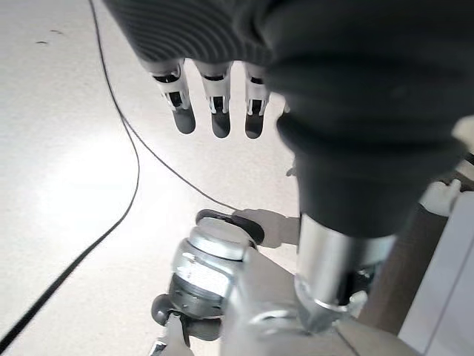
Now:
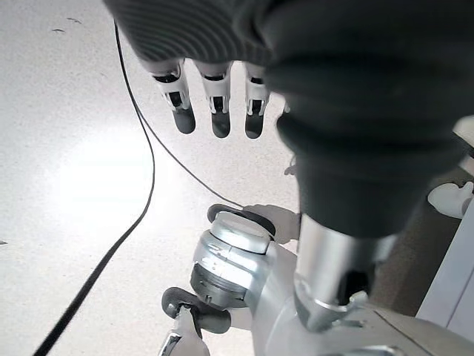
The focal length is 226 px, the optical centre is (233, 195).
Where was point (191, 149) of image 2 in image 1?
[177, 155]
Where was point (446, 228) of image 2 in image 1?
[434, 226]
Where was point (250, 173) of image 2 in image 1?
[238, 176]
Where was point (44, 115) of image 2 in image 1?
[29, 126]
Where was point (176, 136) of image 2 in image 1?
[162, 142]
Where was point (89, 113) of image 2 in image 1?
[74, 122]
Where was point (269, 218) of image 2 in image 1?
[258, 222]
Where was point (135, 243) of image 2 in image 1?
[123, 251]
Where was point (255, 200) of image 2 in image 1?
[243, 204]
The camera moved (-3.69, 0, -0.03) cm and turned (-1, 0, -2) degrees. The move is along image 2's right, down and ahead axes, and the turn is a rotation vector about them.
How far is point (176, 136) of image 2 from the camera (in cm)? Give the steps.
Match in image 1: (162, 142)
Lens distortion: small
Without the rotation = (162, 142) rotated by (1, 0, 2) degrees = (164, 135)
Disparity in x = 164 - 176 = -12 px
Pixels from centre = 164 - 233 = -69 px
Depth = (focal length * move right - pixels from centre * move ahead) / disparity = (226 * (-3.69) - (-69) * (-0.03)) / (-12) = (-833.94 - 2.07) / (-12) = -836.01 / (-12) = 69.7 cm
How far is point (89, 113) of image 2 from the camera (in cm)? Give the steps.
Match in image 1: (74, 122)
Lens distortion: small
Without the rotation = (74, 122) rotated by (1, 0, 2) degrees = (76, 112)
Disparity in x = 76 - 89 = -13 px
Pixels from centre = 76 - 233 = -157 px
Depth = (focal length * move right - pixels from centre * move ahead) / disparity = (226 * (-3.69) - (-157) * (-0.03)) / (-13) = (-833.94 - 4.71) / (-13) = -838.65 / (-13) = 64.5 cm
